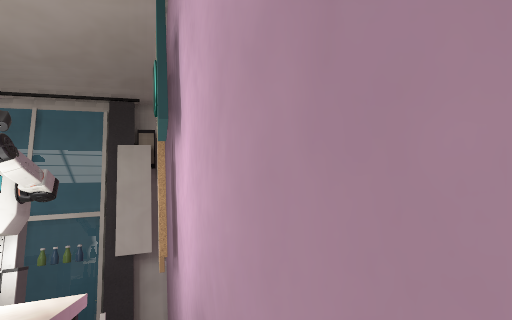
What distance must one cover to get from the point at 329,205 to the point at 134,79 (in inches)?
128.69

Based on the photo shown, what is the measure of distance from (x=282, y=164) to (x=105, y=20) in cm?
254.7

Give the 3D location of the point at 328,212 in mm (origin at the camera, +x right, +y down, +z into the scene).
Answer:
(46, 33, 179)

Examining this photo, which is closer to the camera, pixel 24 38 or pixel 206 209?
pixel 206 209

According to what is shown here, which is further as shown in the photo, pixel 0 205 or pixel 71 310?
pixel 0 205

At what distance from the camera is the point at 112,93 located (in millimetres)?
3248

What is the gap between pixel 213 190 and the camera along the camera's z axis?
53.4 cm

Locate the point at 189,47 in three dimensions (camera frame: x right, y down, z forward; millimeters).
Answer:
(-202, -342, 862)

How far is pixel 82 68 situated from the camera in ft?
9.031

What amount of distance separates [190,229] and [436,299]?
85.5cm

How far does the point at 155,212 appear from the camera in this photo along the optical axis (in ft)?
10.755

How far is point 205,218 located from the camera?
0.625 meters

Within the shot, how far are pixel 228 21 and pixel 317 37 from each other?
265mm

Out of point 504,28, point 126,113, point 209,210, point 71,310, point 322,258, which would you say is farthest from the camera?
point 126,113

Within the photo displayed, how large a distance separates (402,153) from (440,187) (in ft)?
0.072

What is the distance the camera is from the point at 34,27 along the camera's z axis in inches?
86.74

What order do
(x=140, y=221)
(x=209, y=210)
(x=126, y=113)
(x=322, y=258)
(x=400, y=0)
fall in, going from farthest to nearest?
(x=126, y=113) → (x=140, y=221) → (x=209, y=210) → (x=322, y=258) → (x=400, y=0)

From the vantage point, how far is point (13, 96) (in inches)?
121.89

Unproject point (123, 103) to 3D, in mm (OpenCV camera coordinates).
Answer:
(-1573, -671, 3366)

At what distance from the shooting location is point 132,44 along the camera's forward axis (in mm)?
2501

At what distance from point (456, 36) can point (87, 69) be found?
328.9 centimetres

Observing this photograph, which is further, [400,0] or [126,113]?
[126,113]

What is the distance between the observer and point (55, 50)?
247.3 centimetres
